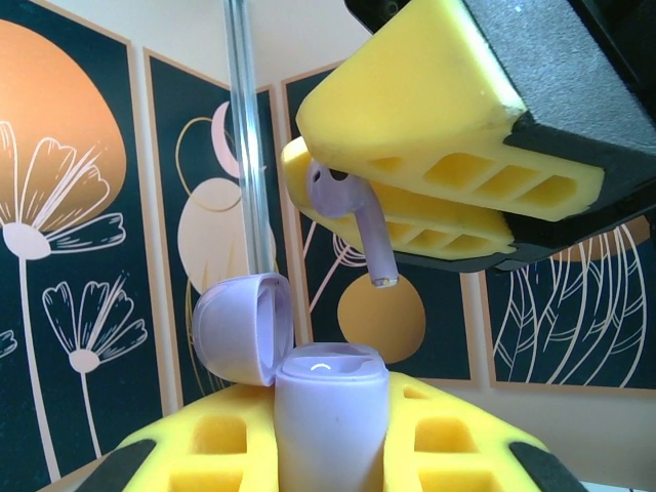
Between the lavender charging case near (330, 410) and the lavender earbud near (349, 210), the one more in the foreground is the lavender charging case.
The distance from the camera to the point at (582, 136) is 0.069 m.
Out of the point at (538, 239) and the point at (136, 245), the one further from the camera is the point at (136, 245).
